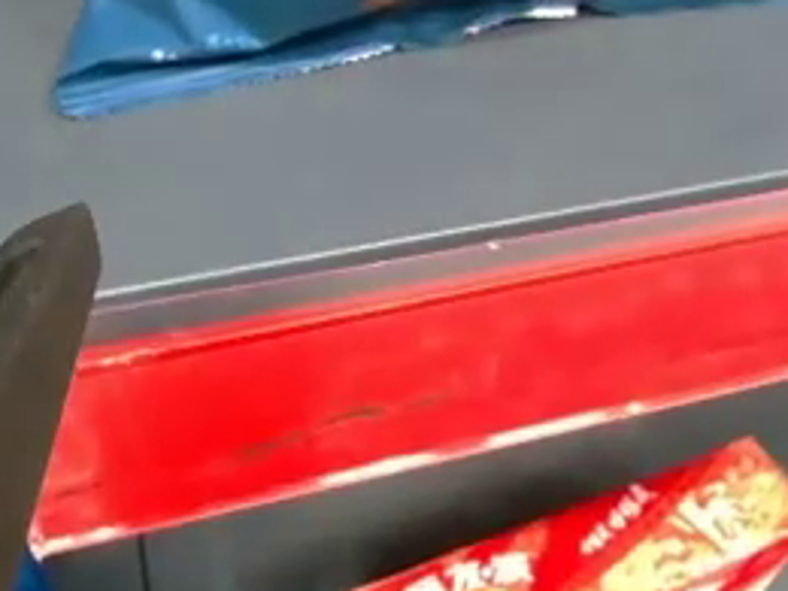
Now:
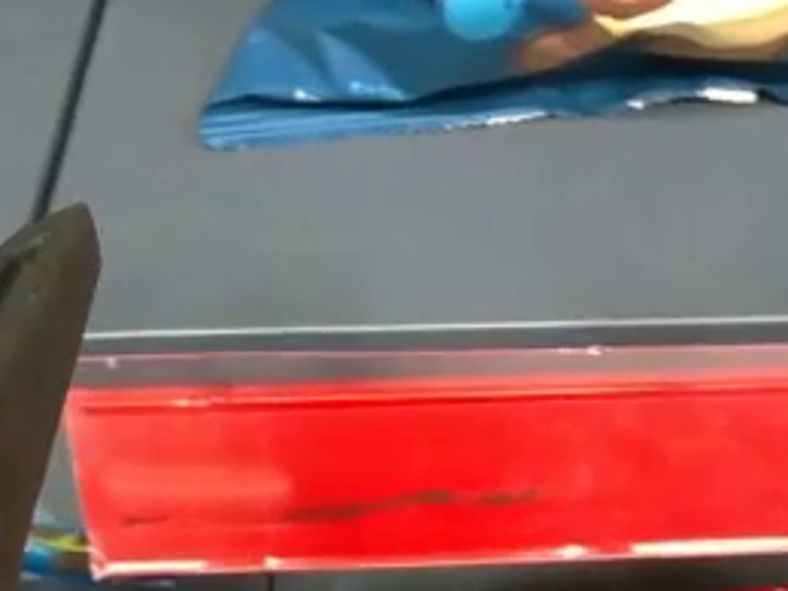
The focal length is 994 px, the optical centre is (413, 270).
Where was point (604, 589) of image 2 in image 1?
[477, 518]
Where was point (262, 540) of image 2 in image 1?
[201, 487]
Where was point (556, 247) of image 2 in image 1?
[432, 163]
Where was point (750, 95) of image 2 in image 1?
[571, 10]
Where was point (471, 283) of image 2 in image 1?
[363, 206]
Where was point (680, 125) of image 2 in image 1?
[517, 44]
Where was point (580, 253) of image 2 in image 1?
[455, 166]
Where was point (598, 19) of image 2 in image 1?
out of view
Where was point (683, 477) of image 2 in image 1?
[580, 352]
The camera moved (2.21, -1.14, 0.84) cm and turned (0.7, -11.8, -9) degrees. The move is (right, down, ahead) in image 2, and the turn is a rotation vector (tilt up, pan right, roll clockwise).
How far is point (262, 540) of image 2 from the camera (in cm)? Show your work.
In image 1: (201, 487)
Lens distortion: small
Corrected for the turn = (201, 487) rotated by (-0.7, 11.8, 9) degrees = (376, 475)
Shift in x = 376 - 262 = 114 px
Pixels from centre = 376 - 413 = -37 px
Depth = (focal length × move right - pixels from centre × move ahead) / shift = (994 × 2.21 - (-37) × 0.84) / 114 = (2196.74 - (-31.08)) / 114 = 2227.82 / 114 = 19.5 cm
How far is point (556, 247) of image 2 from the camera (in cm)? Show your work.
In image 1: (432, 163)
Lens distortion: small
Corrected for the turn = (432, 163) rotated by (-0.7, 11.8, 9) degrees = (656, 193)
Shift in x = 656 - 556 = 100 px
Pixels from centre = 656 - 413 = 243 px
Depth = (focal length × move right - pixels from centre × move ahead) / shift = (994 × 2.21 - 243 × 0.84) / 100 = (2196.74 - 204.12) / 100 = 1992.62 / 100 = 19.9 cm
